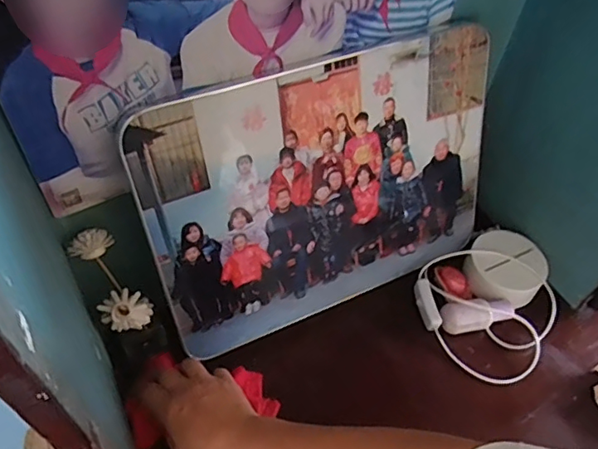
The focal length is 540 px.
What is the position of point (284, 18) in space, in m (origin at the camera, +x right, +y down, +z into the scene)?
(-0.013, -0.174, 0.457)

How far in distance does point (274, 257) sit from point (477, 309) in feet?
0.816

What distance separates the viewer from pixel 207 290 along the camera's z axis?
22.19 inches

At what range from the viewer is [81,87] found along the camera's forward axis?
41.6 centimetres

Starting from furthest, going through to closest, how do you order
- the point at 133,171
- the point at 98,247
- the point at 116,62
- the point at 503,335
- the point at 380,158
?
the point at 503,335 → the point at 380,158 → the point at 98,247 → the point at 133,171 → the point at 116,62

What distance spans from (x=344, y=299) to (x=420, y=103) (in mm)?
245

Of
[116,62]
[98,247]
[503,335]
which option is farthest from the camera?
[503,335]

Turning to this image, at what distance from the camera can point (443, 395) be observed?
0.617 m

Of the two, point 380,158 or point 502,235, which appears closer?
point 380,158

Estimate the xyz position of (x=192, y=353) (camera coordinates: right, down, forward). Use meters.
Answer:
(-0.118, 0.142, 0.593)

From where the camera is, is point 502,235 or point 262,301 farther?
point 502,235

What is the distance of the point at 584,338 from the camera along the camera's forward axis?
0.657 metres

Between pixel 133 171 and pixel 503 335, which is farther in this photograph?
pixel 503 335

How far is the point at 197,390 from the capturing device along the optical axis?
50.7 cm

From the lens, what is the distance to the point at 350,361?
686 millimetres

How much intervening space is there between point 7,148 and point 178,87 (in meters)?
0.143

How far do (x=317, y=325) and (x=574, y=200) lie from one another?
0.346 metres

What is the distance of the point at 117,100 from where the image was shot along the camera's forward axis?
0.441 metres

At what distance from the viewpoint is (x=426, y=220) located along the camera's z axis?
2.183 feet

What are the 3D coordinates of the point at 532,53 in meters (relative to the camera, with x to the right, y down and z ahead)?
(0.263, -0.193, 0.610)

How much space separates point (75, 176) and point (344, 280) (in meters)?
0.322

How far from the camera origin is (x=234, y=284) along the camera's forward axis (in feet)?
1.881

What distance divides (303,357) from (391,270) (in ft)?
0.556
